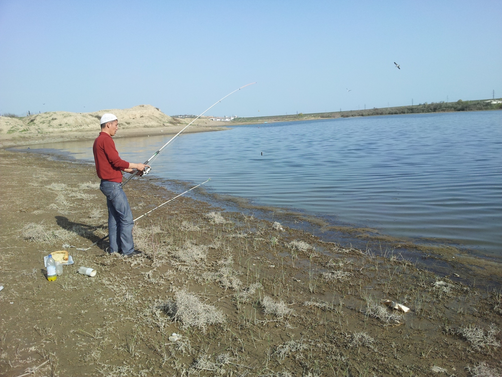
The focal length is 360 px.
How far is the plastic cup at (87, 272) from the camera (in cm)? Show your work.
Edges: (78, 269), (96, 273)
Real span: about 25.6 cm
Span in pixels = sqrt((96 - 78)^2 + (273 - 269)^2) = 18 px
Distance from the camera = focal length * real span / span in pixels = 360 * 25.6 / 18 = 512.0 cm
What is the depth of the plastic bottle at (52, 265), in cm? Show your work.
Edges: (50, 253), (52, 281)
Real span: about 36.6 cm
Span in pixels = sqrt((52 - 50)^2 + (281 - 253)^2) = 28 px
Distance from the camera = focal length * real span / span in pixels = 360 * 36.6 / 28 = 470.6 cm
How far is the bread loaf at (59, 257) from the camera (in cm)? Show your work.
Edges: (50, 254), (68, 254)
Real span: about 26.6 cm
Span in pixels = 68 - 50 = 18 px
Distance from the camera = focal length * real span / span in pixels = 360 * 26.6 / 18 = 532.0 cm
